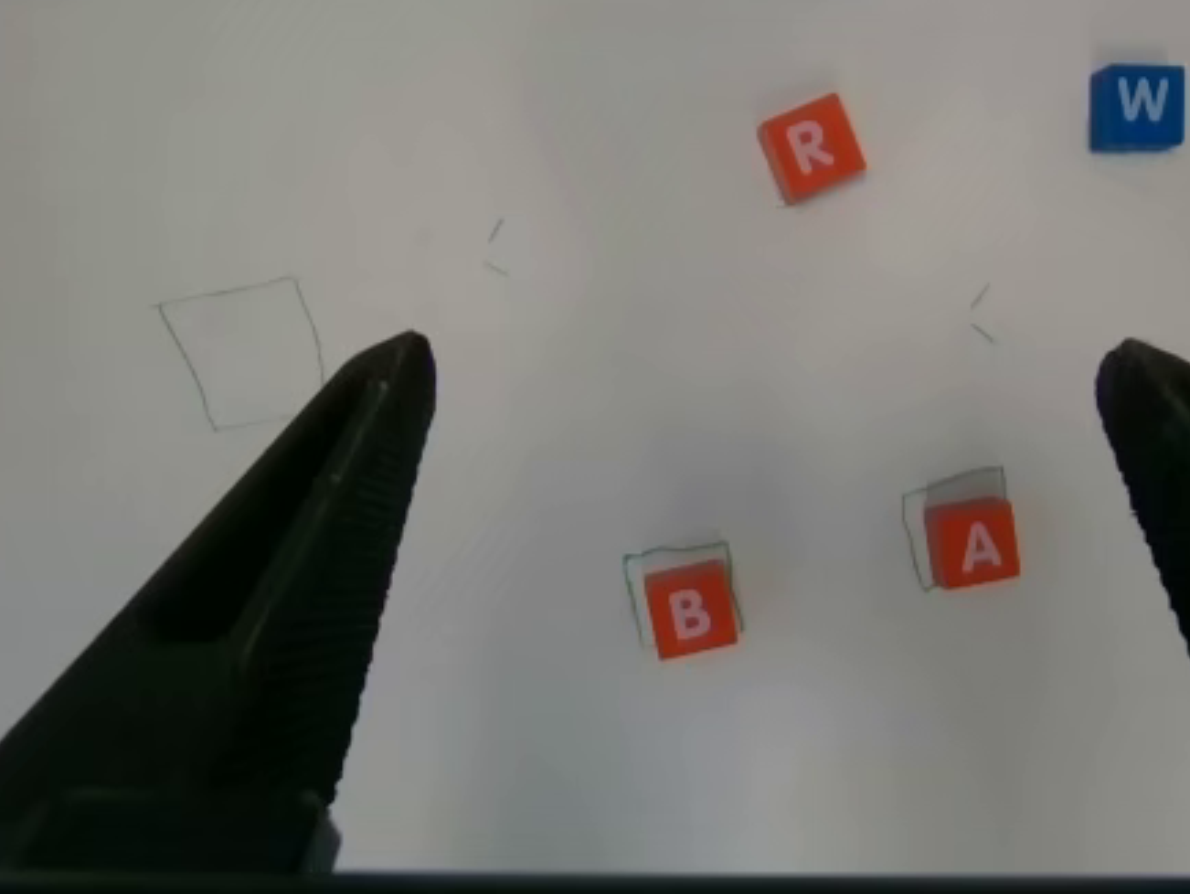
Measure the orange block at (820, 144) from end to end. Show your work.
Real size ≈ 3.0 cm
Edge pixels: (772, 165), (850, 132)
Apparent size = √((850 − 772)² + (165 − 132)²) = 85 px
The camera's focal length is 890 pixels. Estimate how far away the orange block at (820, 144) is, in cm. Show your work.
Distance from the camera = focal length × real size ÷ apparent size = 890 × 3.0 ÷ 85 = 31.4 cm
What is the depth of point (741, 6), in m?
0.327
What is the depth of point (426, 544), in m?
0.327
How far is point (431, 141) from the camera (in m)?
0.320
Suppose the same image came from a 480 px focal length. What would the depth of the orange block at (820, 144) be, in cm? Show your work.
Distance from the camera = focal length × real size ÷ apparent size = 480 × 3.0 ÷ 85 = 16.9 cm
